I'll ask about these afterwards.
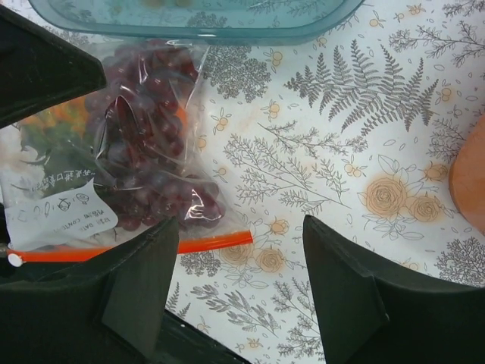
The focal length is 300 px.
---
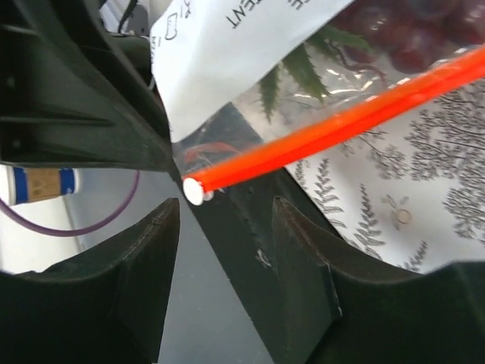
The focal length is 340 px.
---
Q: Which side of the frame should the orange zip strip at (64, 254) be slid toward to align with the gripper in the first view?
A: right
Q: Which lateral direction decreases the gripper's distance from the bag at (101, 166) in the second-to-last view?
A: left
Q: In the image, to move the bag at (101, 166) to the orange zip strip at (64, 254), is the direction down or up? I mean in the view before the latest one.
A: down
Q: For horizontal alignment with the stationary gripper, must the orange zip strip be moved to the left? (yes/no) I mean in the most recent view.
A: yes
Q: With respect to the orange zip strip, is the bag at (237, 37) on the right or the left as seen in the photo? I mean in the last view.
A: left
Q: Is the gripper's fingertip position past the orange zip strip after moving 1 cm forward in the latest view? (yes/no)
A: no
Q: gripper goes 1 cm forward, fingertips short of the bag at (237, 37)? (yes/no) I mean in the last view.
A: yes
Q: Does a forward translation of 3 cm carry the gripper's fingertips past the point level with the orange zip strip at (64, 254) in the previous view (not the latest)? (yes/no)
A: no
